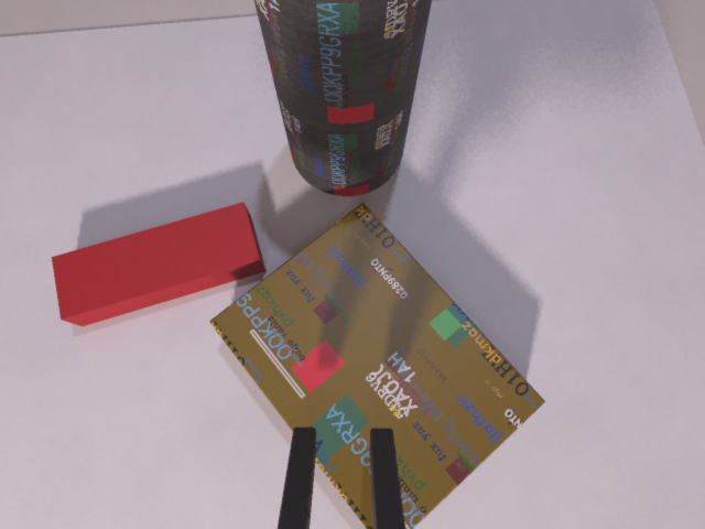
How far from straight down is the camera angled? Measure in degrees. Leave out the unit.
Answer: 17
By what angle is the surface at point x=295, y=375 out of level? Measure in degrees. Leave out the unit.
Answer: 0
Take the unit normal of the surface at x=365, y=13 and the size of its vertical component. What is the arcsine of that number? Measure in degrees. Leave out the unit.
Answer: 0
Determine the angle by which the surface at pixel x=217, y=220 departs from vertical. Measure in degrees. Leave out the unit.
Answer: 90
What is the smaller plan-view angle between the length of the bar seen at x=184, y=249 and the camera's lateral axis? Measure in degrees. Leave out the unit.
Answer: 18
